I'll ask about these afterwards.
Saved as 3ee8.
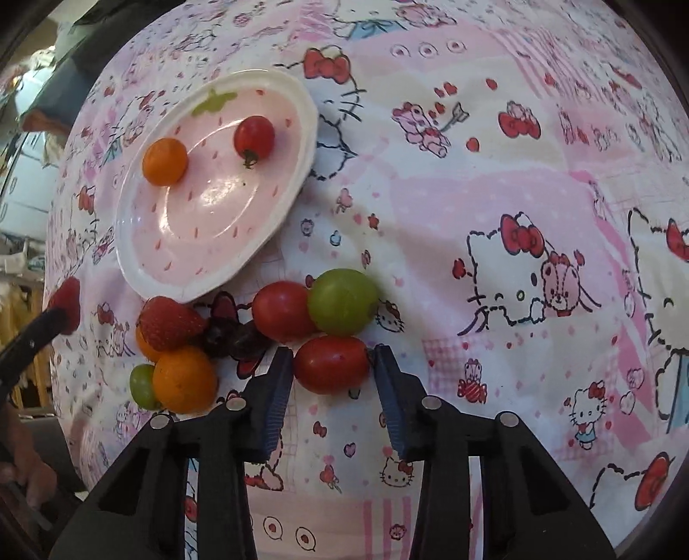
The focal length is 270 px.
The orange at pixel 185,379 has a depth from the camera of 0.123 meters.
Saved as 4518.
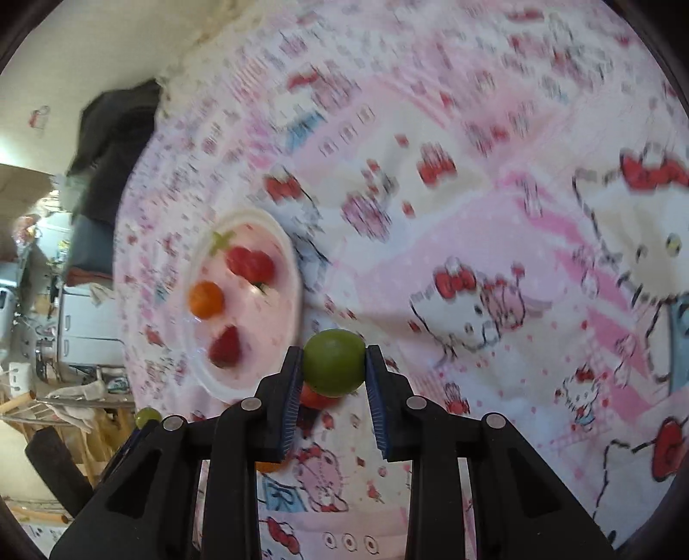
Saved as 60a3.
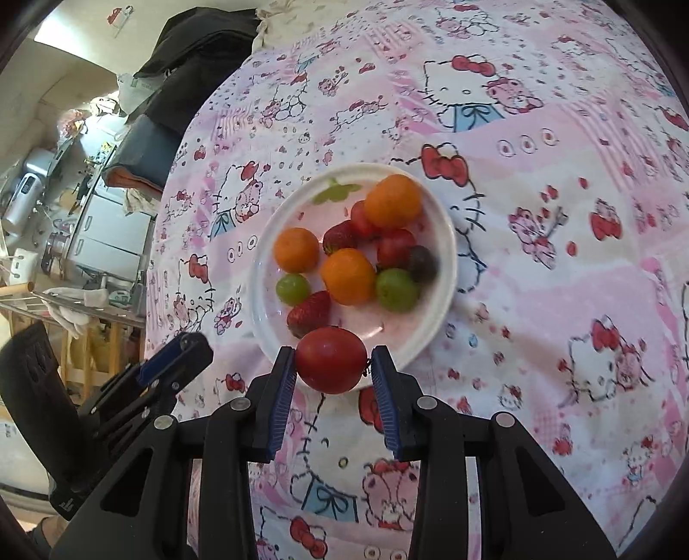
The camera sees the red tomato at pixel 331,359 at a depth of 0.110 meters.
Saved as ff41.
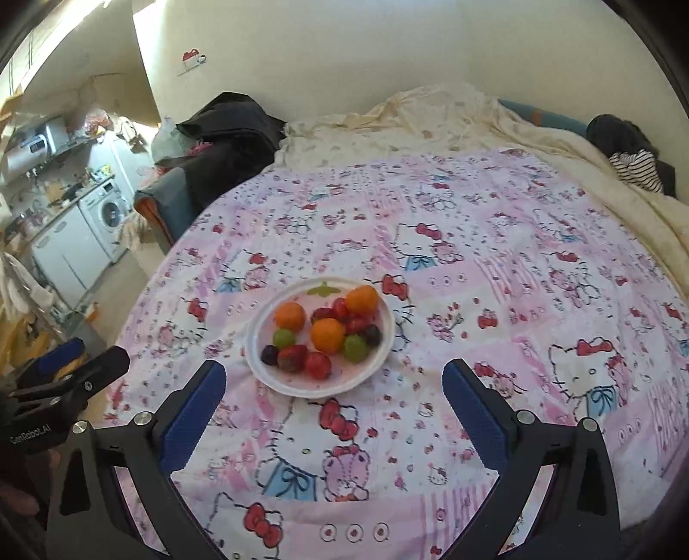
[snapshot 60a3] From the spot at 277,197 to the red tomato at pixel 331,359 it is 0.227 meters.
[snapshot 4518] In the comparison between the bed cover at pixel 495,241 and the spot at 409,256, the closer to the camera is the bed cover at pixel 495,241.
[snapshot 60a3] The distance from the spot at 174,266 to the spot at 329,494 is 0.372 meters.
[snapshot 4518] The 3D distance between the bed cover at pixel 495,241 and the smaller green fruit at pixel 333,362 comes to 0.108 meters.
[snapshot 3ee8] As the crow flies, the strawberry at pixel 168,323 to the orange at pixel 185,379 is 0.032 meters.
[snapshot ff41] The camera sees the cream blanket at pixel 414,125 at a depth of 1.102 meters.
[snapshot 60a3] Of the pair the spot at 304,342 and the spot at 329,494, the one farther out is the spot at 329,494.
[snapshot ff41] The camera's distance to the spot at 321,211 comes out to 0.603 meters.
